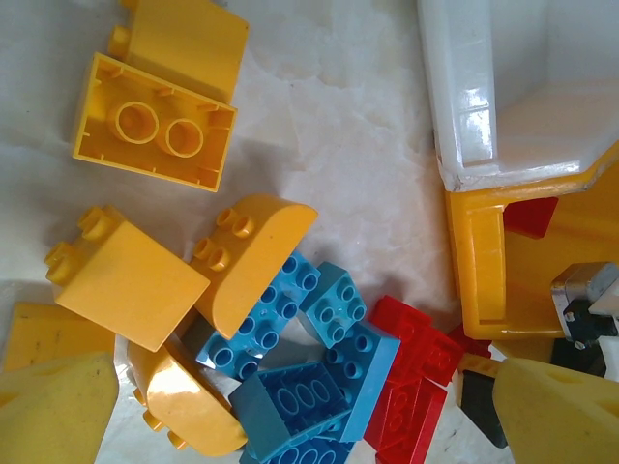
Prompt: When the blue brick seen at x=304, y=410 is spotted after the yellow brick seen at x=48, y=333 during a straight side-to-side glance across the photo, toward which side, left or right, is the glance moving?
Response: right

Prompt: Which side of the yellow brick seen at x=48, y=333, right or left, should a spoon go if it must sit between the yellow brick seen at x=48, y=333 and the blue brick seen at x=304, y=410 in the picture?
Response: right

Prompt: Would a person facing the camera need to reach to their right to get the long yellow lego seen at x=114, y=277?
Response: yes

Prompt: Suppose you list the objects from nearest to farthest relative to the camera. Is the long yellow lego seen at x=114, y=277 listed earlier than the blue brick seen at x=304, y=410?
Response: yes

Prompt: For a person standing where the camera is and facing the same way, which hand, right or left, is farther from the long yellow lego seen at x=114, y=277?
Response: right

